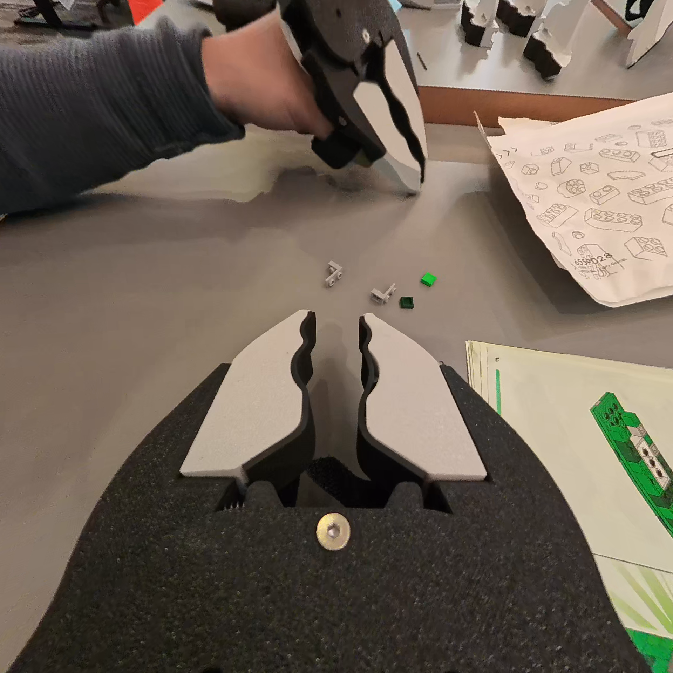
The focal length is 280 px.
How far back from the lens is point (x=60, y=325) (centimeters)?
approximately 17.9 cm
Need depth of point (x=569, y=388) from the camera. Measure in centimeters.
approximately 16.4 cm
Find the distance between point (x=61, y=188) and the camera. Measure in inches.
approximately 8.1 in
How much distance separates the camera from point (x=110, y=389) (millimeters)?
approximately 161 mm
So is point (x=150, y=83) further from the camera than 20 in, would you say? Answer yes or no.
no
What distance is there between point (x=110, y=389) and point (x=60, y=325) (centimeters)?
approximately 6.2 cm
